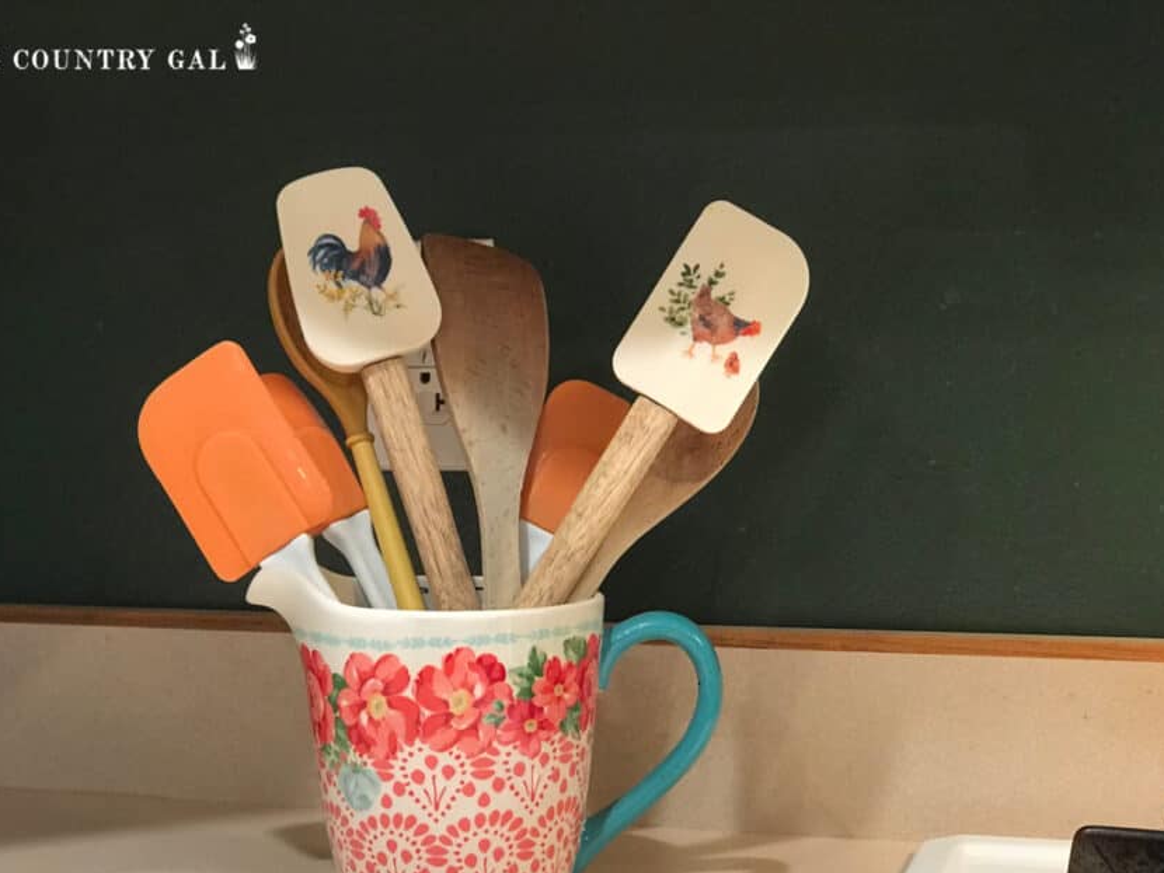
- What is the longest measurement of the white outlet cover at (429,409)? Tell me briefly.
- 114 mm end to end.
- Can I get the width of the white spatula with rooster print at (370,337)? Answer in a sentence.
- That'd be about 56 mm.
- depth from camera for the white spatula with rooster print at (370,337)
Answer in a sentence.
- The camera is 1178 mm from the white spatula with rooster print at (370,337).
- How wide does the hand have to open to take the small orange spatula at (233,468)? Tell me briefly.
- Probably around 61 mm.
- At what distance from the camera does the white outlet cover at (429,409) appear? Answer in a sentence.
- It's about 1325 mm away.
